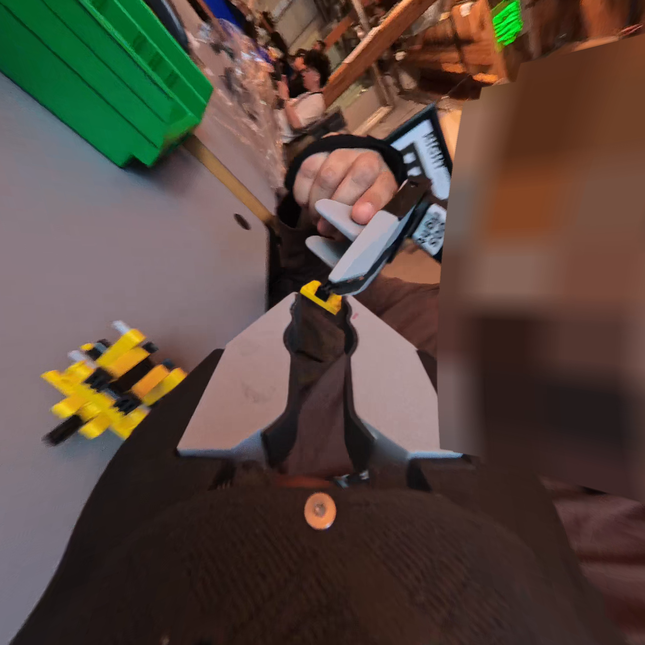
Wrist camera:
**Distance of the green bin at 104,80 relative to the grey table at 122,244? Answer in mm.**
148 mm.

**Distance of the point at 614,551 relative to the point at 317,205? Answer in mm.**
369 mm.

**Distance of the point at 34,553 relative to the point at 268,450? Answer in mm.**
143 mm.

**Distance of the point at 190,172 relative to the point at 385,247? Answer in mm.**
403 mm.

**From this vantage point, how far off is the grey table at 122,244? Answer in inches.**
9.8 in.

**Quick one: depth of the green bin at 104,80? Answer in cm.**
24.4 cm.

